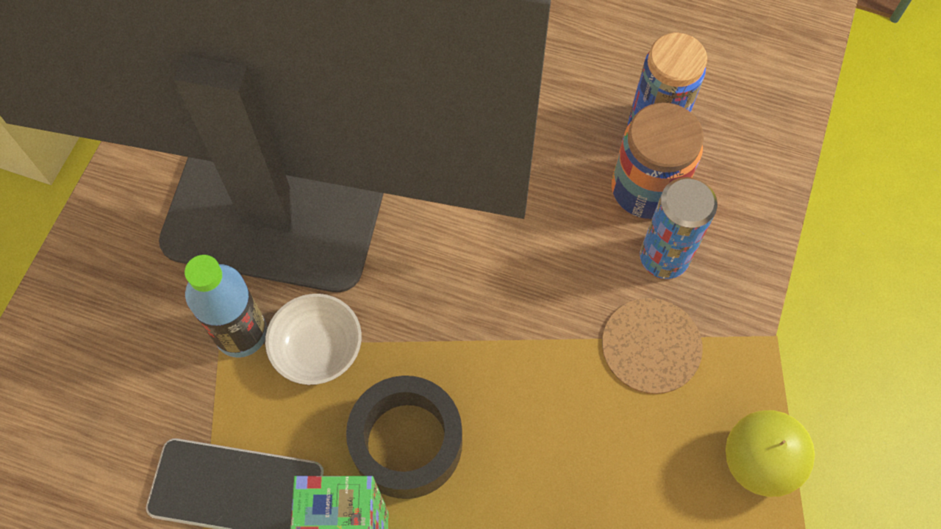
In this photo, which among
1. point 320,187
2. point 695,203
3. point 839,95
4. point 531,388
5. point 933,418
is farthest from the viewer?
point 839,95

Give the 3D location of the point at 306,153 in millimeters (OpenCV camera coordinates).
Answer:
(-155, -105, 944)

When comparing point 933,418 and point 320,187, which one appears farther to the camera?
point 933,418

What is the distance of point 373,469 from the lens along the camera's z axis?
92.1 cm

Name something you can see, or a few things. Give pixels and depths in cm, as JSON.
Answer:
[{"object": "bowl", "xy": [313, 339], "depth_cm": 101.7}, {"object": "jar", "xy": [671, 73], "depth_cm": 98.5}]

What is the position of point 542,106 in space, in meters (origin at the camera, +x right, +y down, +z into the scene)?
(0.081, -0.180, 1.132)

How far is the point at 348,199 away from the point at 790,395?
3.390 feet

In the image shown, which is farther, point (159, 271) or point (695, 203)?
point (159, 271)

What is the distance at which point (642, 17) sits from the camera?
3.876 ft

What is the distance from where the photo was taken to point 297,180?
3.552 ft

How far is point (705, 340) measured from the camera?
3.351ft

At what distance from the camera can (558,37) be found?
117.0 centimetres

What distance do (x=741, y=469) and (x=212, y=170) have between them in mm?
628

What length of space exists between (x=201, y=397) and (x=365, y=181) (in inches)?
10.70

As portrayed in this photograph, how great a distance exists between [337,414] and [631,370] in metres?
0.30

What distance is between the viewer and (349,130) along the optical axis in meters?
0.89

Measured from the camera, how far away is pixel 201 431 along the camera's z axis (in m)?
0.98

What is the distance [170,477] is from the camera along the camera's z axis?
95.7cm
